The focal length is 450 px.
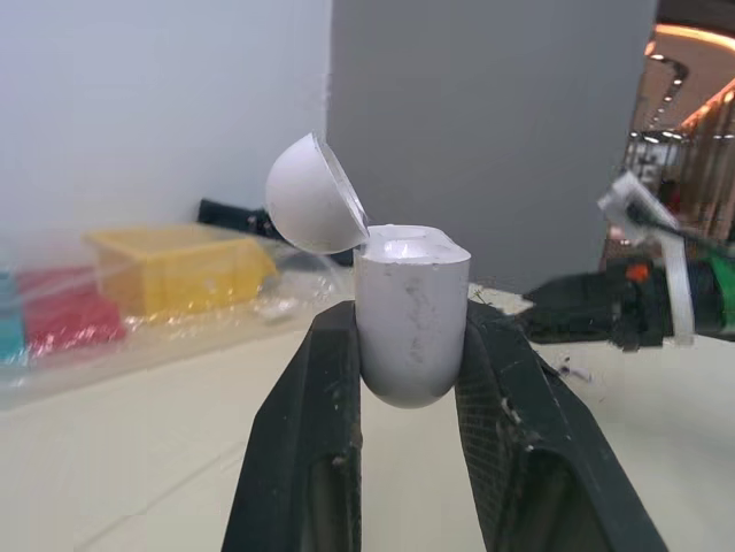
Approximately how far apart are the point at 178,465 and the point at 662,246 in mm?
310

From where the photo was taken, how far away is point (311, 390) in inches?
2.61

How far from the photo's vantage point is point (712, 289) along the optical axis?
25.1 cm

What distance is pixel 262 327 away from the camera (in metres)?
0.468

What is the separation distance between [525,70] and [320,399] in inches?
34.09

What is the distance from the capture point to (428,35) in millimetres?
790

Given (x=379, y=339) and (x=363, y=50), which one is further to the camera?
(x=363, y=50)

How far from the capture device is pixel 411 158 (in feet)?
2.732

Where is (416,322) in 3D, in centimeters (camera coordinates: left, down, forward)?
(-0.8, 0.8, 7.6)

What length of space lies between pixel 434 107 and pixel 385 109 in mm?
90

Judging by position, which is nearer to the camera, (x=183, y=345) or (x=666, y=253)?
(x=666, y=253)

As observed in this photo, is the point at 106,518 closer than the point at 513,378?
No

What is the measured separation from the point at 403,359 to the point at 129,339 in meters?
0.396

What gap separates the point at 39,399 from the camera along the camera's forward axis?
0.304 m

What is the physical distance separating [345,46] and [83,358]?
2.317ft

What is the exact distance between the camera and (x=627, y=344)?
0.278 meters

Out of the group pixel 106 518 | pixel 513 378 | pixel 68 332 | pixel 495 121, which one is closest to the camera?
pixel 513 378

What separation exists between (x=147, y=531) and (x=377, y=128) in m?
0.753

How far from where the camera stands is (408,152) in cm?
83.3

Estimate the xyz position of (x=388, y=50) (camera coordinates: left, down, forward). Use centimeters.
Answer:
(-3.7, -40.8, 81.0)

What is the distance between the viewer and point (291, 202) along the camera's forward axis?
0.080 m

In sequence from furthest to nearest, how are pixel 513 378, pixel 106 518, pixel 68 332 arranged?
pixel 68 332 > pixel 106 518 > pixel 513 378

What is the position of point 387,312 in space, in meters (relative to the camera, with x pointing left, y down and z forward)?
(-0.003, 0.006, 0.077)
